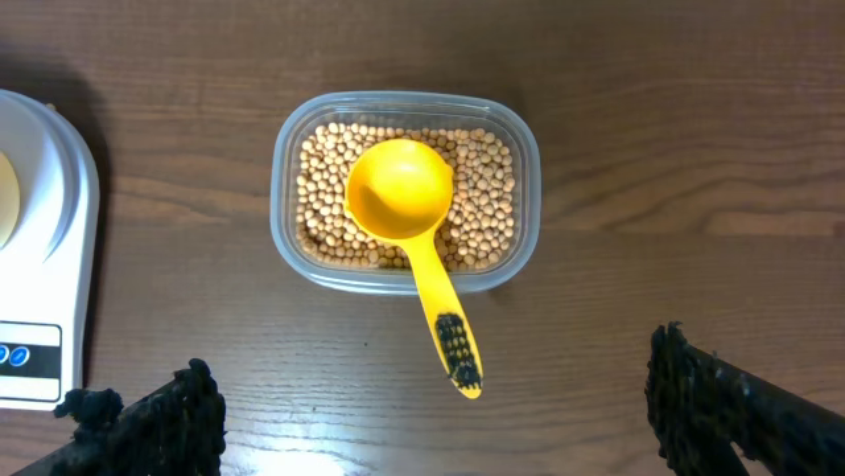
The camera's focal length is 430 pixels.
With respect to the fingers, the scale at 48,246 is located on the left.
Along the tool axis, the yellow scoop at 398,204 sits beyond the tool tip by 18.1 centimeters.
With respect to the fingers, the yellow scoop at 398,204 is located on the left.
For the fingertips to be even with the scale, the arm must advance 18.5 centimeters.
